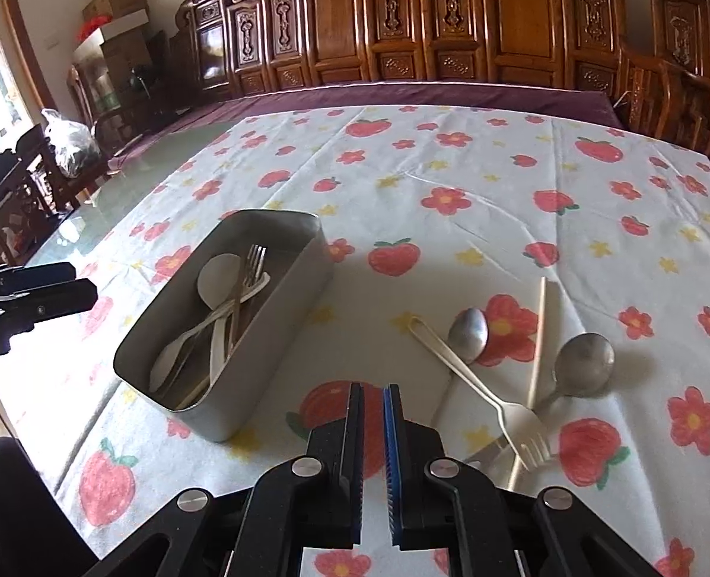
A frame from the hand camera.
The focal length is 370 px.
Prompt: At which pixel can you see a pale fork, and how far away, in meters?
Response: column 480, row 380, 0.234 meters

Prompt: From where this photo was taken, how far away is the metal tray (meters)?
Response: 0.284 meters.

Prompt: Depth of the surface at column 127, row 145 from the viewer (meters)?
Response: Maybe 1.434 meters.

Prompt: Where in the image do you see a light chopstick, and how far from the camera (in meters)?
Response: column 540, row 338, 0.250 meters

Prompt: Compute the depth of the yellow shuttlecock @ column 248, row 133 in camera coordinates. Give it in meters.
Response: I don't see the yellow shuttlecock anywhere in the frame.

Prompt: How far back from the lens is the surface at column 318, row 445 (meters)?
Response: Roughly 0.090 meters.

